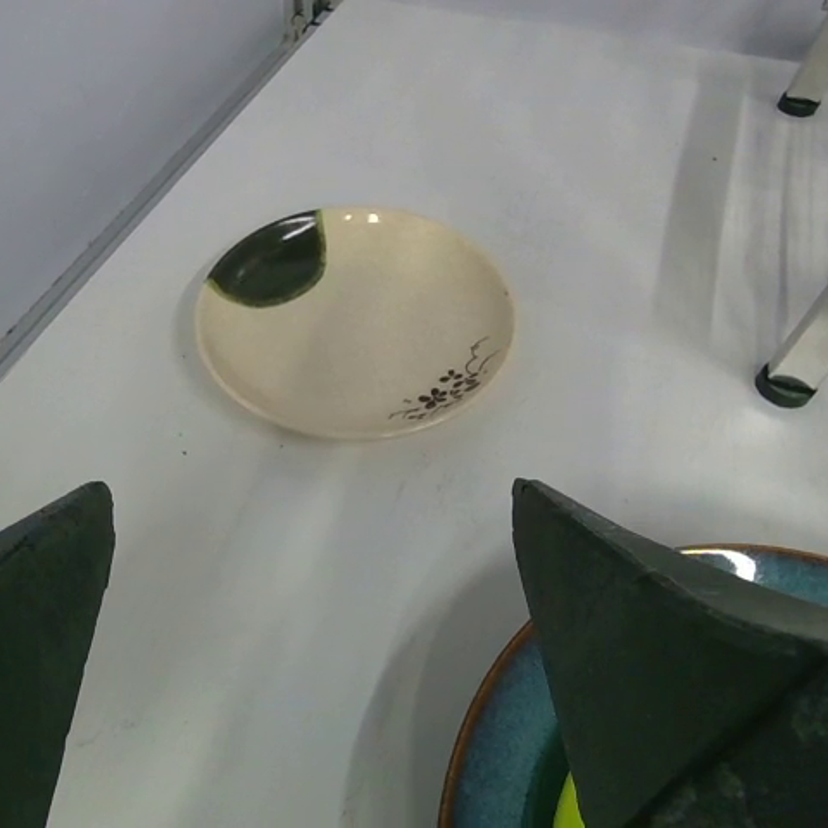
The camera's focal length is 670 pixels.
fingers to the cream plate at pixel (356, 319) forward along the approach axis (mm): 169
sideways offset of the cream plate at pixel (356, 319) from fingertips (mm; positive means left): -21
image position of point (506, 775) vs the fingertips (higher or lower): lower
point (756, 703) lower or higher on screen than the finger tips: lower
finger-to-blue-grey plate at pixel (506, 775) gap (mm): 110
